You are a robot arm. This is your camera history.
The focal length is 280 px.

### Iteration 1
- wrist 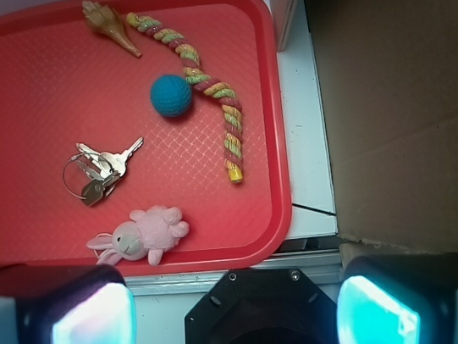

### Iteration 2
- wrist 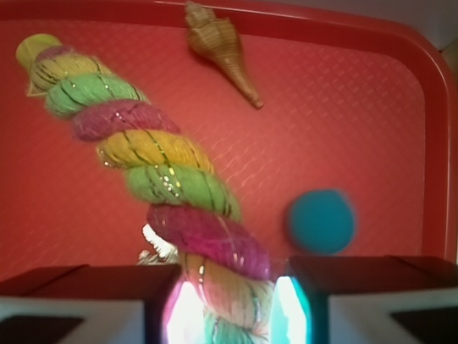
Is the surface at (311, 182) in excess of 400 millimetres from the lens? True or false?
False
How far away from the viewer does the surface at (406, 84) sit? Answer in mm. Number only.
210
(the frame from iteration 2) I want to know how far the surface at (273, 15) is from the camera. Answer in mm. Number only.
197
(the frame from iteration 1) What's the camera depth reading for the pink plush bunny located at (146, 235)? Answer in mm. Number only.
264
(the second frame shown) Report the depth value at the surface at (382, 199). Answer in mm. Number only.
200
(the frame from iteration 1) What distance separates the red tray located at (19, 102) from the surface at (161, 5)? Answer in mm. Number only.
198
